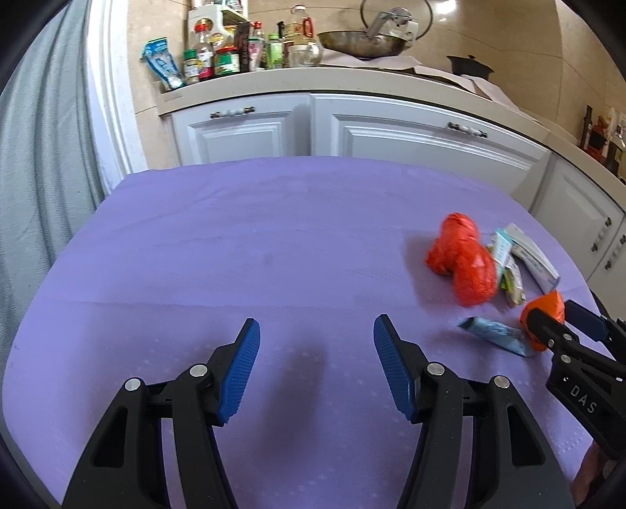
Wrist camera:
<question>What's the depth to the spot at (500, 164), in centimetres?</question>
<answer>50.0 centimetres.</answer>
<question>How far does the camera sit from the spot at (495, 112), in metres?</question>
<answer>0.419 metres.</answer>
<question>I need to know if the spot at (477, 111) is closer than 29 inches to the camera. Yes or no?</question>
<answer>Yes.</answer>
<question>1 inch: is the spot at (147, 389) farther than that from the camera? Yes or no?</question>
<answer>Yes.</answer>
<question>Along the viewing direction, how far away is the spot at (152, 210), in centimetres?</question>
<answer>27.1 centimetres.</answer>
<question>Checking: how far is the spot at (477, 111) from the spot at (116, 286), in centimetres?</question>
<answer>80.0 centimetres.</answer>
